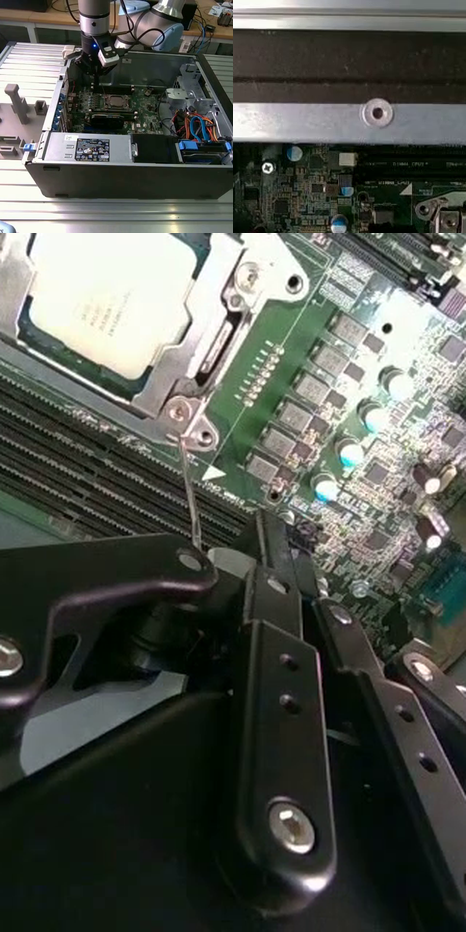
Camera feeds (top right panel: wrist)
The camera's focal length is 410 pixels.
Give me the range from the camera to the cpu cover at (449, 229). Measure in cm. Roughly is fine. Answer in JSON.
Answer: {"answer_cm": 21}
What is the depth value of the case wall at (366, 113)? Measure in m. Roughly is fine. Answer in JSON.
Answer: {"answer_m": 0.07}
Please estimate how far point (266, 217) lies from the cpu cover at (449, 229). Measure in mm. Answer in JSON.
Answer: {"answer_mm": 95}
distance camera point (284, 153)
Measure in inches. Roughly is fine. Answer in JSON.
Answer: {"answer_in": 9}
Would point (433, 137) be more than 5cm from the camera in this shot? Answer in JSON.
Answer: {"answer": true}
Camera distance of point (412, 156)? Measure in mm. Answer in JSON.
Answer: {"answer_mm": 214}
